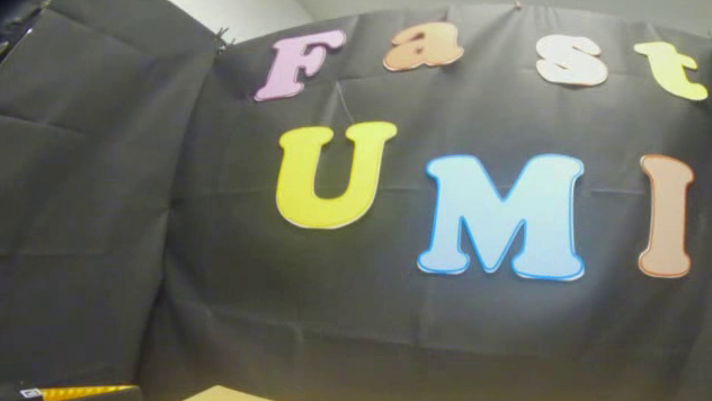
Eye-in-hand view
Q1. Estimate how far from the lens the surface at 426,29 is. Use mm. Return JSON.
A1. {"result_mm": 1044}

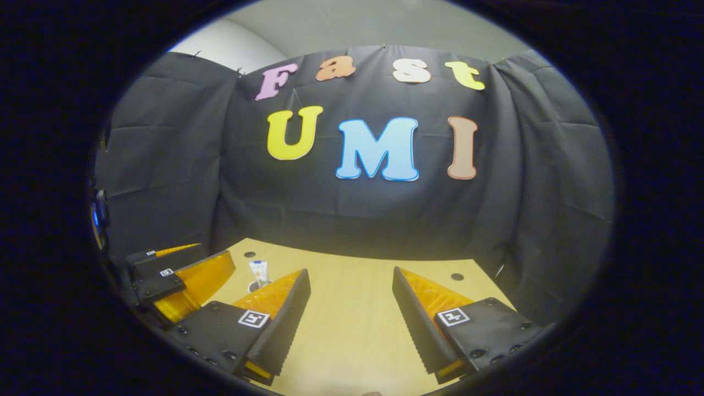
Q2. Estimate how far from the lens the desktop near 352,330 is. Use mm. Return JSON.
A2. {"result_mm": 314}

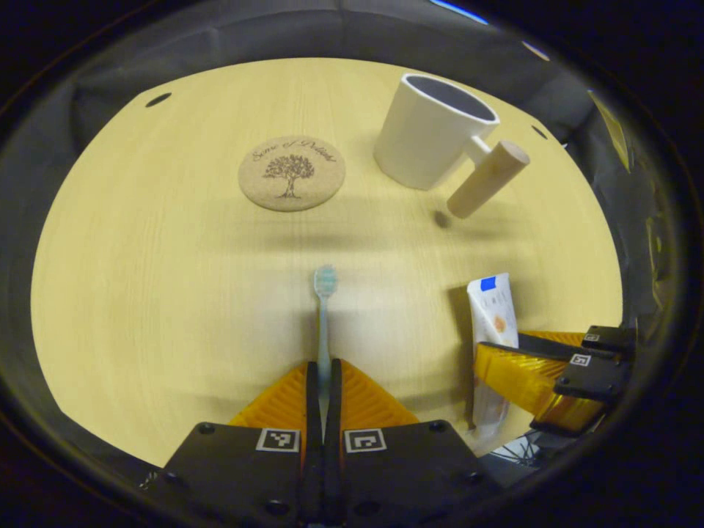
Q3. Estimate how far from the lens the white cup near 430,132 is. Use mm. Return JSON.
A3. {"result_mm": 147}

